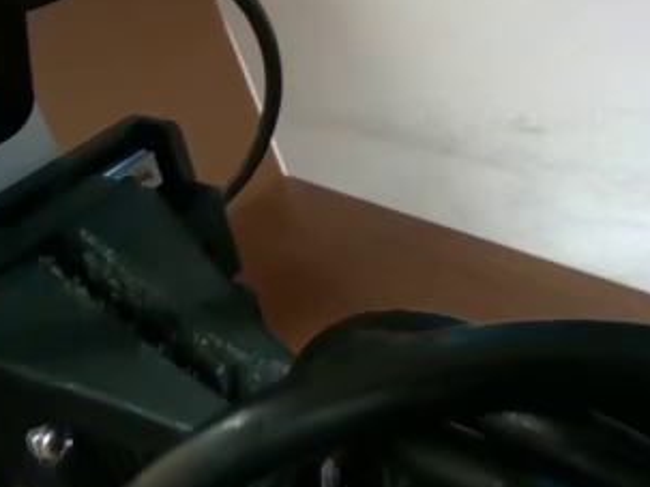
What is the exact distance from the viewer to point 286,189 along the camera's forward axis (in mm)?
1133

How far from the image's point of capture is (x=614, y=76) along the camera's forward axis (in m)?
0.597

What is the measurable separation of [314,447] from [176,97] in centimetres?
99.4

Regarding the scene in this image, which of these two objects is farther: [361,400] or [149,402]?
[149,402]

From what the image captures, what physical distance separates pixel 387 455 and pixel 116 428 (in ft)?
0.177

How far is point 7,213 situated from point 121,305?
39mm

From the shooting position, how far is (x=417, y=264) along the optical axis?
0.865m

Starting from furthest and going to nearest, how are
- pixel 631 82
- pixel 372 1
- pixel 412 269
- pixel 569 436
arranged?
1. pixel 412 269
2. pixel 372 1
3. pixel 631 82
4. pixel 569 436

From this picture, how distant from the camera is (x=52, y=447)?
124 mm

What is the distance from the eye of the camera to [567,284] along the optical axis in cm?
75.5

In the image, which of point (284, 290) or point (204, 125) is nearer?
point (284, 290)

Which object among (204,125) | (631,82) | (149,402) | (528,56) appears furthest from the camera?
(204,125)

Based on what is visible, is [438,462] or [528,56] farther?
[528,56]

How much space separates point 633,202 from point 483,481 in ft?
2.144

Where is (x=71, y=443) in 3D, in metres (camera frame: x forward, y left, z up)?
(0.124, 0.044, -0.035)

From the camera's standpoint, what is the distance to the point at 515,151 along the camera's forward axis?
74.2cm

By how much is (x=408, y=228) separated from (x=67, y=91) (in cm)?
48.9

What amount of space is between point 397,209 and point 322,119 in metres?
0.169

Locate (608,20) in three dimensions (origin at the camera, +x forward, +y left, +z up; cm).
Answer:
(57.1, -24.0, 18.9)

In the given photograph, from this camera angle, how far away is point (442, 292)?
2.647 ft

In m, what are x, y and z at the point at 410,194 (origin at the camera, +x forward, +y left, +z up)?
(0.935, -0.116, 0.067)

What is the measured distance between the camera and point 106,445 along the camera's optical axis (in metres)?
0.124

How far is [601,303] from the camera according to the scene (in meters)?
0.715
